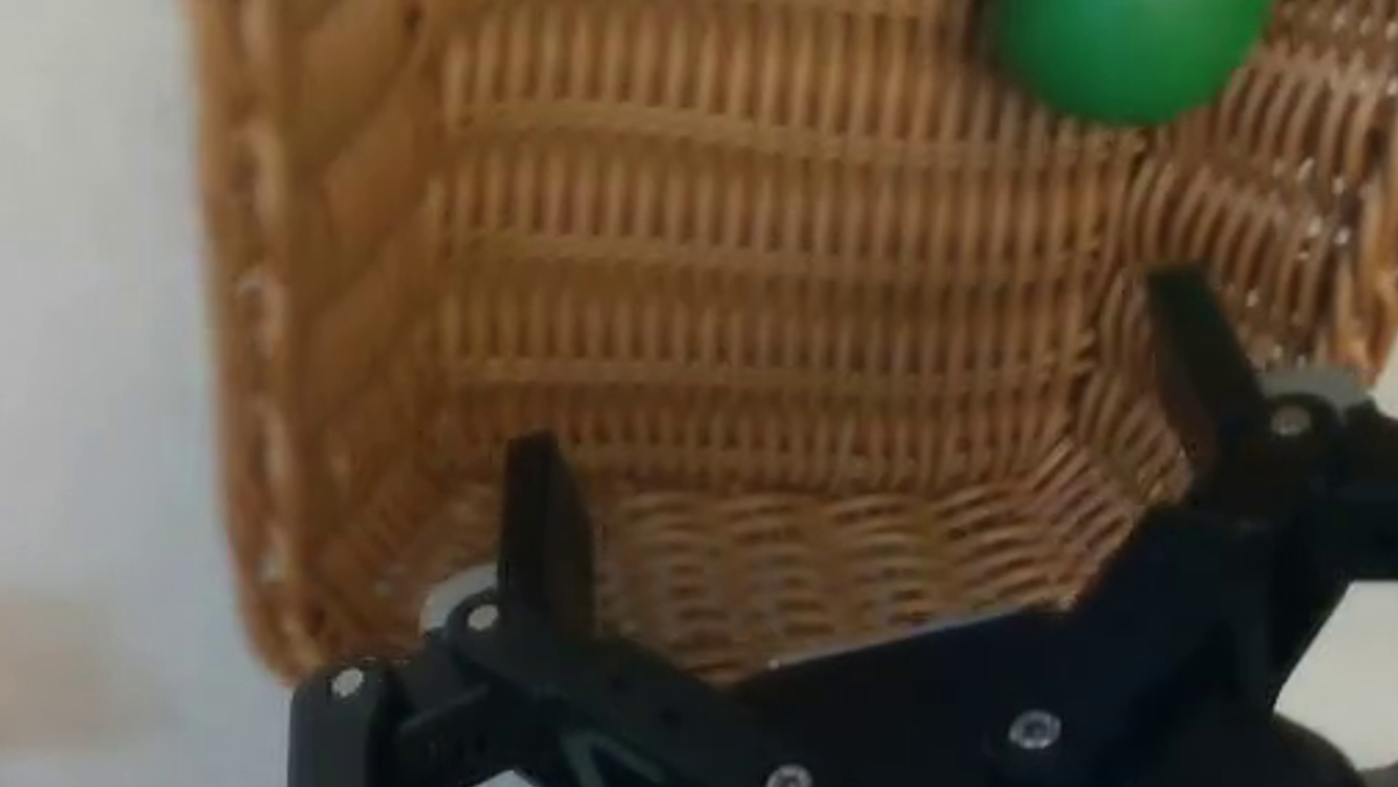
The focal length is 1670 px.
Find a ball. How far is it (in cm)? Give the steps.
Position in the image: (1131, 17)
Endpoints: (987, 28), (1266, 28)
Size in the image = 1266 - 987 = 279 px
Real size ≈ 4.3 cm
Depth = focal length * real size / size in the image = 1670 * 4.3 / 279 = 25.7 cm
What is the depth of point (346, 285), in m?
0.28
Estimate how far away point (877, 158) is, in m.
0.30
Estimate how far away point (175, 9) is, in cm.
29.5
